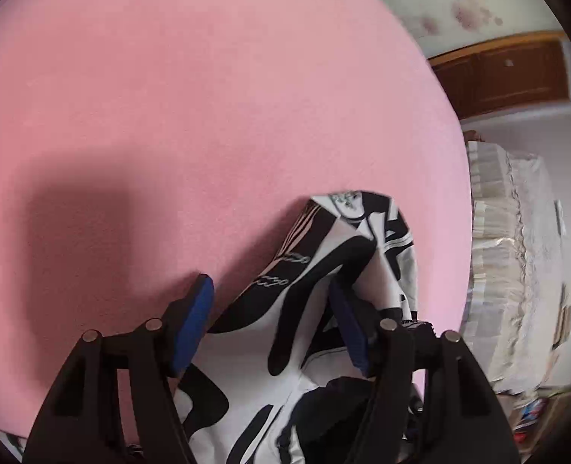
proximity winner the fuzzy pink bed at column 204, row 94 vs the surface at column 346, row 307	surface at column 346, row 307
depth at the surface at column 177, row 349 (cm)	6
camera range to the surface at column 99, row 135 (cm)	9
